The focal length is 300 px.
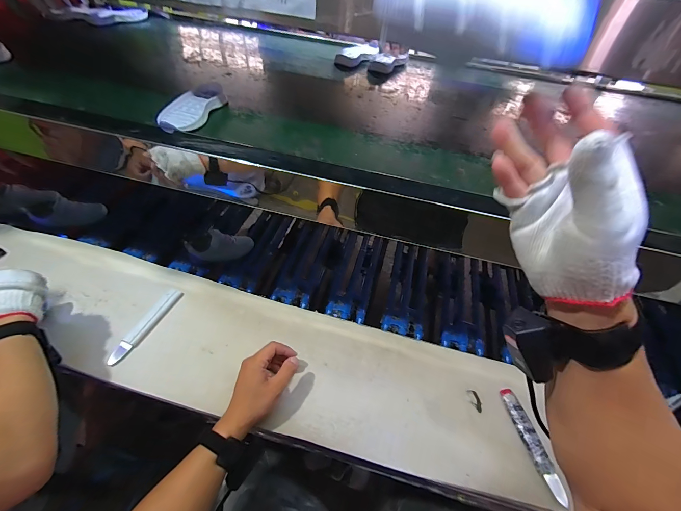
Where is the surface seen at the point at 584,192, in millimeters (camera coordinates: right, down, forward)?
(166, -43, 204)

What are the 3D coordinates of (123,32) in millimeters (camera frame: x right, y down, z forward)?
(-618, -632, 855)

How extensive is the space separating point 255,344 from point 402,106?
57.4 cm

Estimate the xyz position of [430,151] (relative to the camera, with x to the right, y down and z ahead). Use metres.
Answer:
(0.157, -0.181, 0.526)

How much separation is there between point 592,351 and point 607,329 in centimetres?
2.3

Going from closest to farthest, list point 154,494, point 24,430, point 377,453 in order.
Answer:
point 24,430 → point 154,494 → point 377,453

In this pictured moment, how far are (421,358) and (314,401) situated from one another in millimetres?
216

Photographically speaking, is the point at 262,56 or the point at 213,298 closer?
the point at 213,298

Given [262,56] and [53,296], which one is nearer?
[53,296]

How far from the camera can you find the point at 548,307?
284 mm

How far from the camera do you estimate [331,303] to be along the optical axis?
28.91 inches

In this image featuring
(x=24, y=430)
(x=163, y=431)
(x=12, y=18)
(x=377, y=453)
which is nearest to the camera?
(x=24, y=430)

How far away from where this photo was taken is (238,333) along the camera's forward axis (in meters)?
0.589

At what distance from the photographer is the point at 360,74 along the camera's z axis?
741mm

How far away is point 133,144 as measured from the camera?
29.55 inches

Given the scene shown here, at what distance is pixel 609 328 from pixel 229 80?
763 millimetres

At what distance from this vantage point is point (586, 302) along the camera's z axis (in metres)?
0.242

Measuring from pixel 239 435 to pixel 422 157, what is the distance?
1.717ft

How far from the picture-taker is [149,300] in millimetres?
619

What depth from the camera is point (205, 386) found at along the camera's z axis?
533 mm

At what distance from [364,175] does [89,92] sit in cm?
67.0

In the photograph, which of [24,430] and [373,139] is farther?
[373,139]

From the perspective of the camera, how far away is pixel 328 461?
0.890 meters
